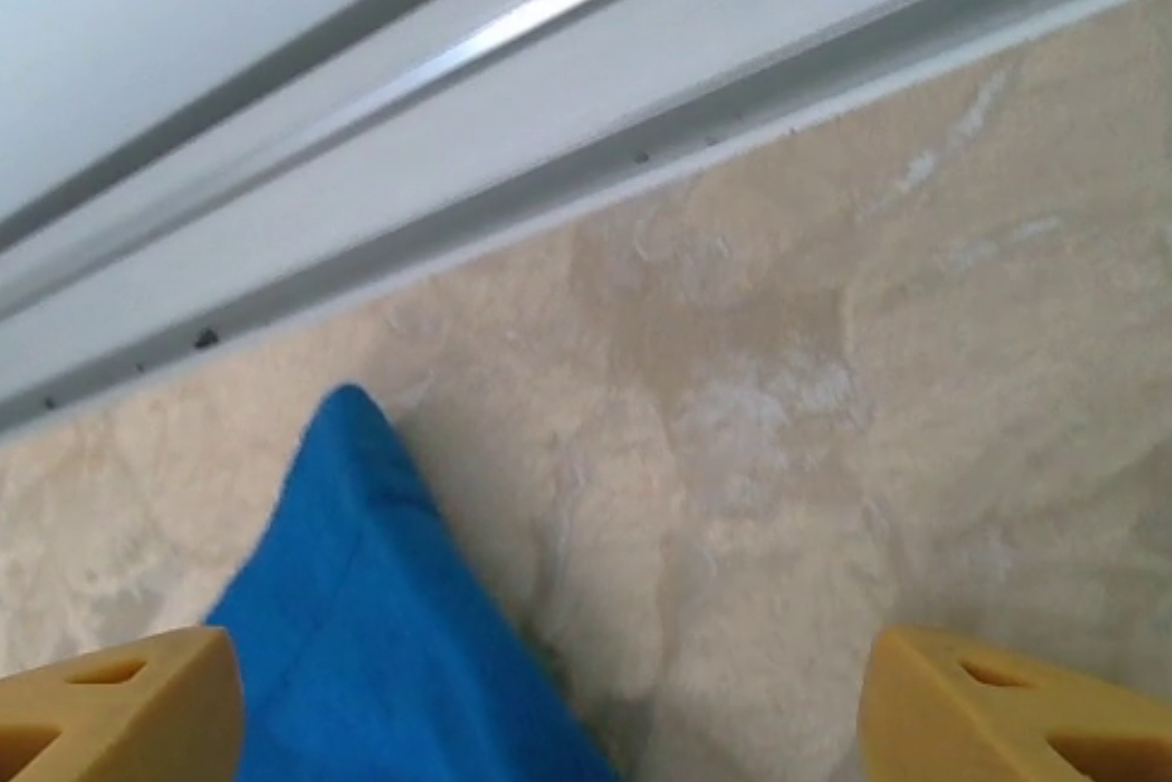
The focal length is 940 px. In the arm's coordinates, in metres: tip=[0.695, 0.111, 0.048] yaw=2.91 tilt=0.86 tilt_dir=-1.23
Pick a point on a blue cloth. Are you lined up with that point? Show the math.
Blue cloth: pixel (419, 773)
Spot straight below the gripper: (661, 648)
Gap right in the image ≈ -0.032 m
Gap up in the image ≈ -0.017 m
Image right, in the arm's axes = (cos(yaw), sin(yaw)) = (cos(2.91), sin(2.91)) = (-0.973, 0.230)
Image up, in the arm's axes = (-sin(yaw), cos(yaw)) = (-0.230, -0.973)
Move = gap right × image right + gap up × image up = -0.032 × (-0.973, 0.230) + (-0.017) × (-0.230, -0.973) = (0.035, 0.009) m
New position = tip + move = (0.695, 0.111) + (0.035, 0.009) = (0.730, 0.120) m
Distance to move = √(0.035² + 0.009²) = 0.036 m
Lined up (within 0.02 m)? 0.036 ≥ 0.02, so no
